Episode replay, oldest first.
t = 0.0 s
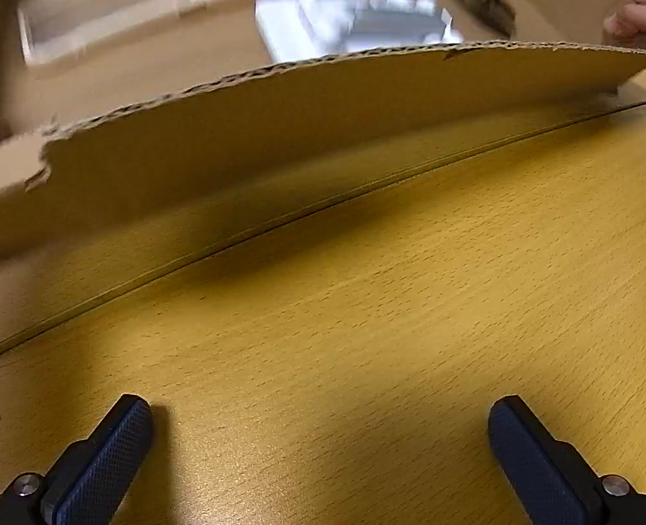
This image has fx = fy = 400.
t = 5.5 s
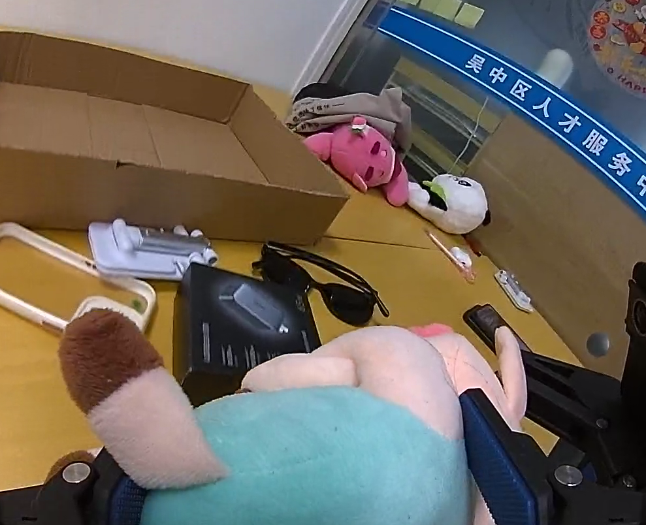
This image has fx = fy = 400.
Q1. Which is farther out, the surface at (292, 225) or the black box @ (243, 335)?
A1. The surface at (292, 225).

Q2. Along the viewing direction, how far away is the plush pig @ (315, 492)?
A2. Approx. 7.6 cm.

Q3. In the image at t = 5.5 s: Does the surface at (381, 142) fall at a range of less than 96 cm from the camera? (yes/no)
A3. Yes.

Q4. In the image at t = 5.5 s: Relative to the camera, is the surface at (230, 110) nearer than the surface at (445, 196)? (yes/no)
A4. Yes.

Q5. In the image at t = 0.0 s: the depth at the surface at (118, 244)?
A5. Approx. 14.4 cm.

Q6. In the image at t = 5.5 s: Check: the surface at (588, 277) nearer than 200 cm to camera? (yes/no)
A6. Yes.

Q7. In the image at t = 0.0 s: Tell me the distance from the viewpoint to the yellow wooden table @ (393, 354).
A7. Approx. 12.9 cm.

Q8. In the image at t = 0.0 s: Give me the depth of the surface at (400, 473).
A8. Approx. 10.8 cm.

